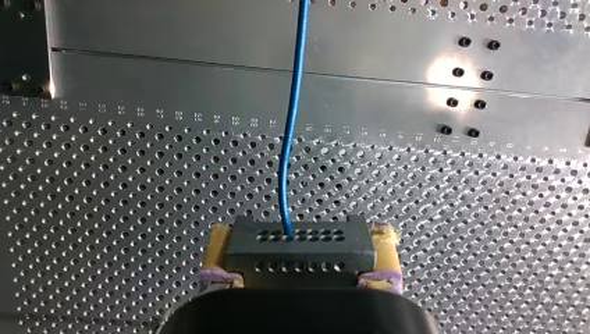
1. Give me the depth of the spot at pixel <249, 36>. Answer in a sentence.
The spot at pixel <249, 36> appears at a camera distance of 16.0in.
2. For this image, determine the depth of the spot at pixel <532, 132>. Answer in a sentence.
Measured from the camera, the spot at pixel <532, 132> is 17.3in away.
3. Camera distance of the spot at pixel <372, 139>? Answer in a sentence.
The distance between the lens and the spot at pixel <372, 139> is 17.2in.
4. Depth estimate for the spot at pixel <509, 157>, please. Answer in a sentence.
The distance between the camera and the spot at pixel <509, 157> comes out to 17.6in.
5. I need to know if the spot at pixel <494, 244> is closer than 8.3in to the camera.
Nope
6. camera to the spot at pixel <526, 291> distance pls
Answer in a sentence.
The spot at pixel <526, 291> appears at a camera distance of 19.6in.
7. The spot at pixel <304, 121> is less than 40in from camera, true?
Yep
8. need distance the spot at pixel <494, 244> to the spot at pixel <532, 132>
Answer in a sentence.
The spot at pixel <494, 244> and the spot at pixel <532, 132> are 5.1in apart.
